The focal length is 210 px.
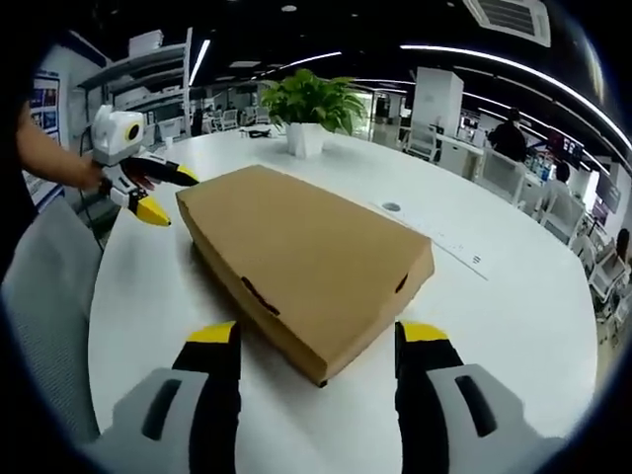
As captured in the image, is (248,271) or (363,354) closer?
(248,271)

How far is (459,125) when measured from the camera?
4234 millimetres

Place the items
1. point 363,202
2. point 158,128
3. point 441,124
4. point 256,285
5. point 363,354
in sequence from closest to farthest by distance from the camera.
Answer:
point 256,285 < point 363,354 < point 363,202 < point 158,128 < point 441,124

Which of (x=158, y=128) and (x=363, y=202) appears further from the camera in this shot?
(x=158, y=128)

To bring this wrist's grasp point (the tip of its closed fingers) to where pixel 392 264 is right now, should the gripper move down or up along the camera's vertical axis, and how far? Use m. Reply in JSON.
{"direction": "up", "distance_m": 0.032}

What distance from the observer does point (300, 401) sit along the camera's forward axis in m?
0.138

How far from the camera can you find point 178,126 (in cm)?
174.3

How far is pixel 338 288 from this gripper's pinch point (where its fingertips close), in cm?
2.0

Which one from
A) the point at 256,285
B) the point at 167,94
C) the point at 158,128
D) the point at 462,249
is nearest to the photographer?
the point at 256,285

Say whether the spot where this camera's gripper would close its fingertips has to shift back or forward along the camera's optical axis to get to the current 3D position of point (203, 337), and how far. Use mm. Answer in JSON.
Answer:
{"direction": "back", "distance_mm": 48}

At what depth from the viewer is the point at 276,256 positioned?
0.156m

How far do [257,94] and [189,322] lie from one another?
7.672 metres

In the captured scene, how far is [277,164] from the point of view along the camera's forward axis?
0.650m

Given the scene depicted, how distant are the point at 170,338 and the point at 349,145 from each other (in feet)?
3.292

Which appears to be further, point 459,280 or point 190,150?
point 190,150

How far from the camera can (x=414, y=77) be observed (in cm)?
419.2

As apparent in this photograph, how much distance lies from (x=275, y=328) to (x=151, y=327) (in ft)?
0.600

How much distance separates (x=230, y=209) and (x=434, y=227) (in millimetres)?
367

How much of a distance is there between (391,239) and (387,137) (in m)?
5.590

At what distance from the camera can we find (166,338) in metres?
0.166

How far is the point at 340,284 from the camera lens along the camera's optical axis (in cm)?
13.5

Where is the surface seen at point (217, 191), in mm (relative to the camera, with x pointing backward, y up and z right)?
(-249, 56, -131)

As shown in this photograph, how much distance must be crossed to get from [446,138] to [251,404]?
3516mm

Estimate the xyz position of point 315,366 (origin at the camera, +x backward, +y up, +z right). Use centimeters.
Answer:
(-10.7, -8.0, -0.1)

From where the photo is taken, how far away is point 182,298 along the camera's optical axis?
0.215m

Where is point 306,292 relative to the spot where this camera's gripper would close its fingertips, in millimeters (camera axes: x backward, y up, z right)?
(-2, 18, -18)

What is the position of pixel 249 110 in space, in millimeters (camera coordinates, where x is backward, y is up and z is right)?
(-5363, 3801, -2086)
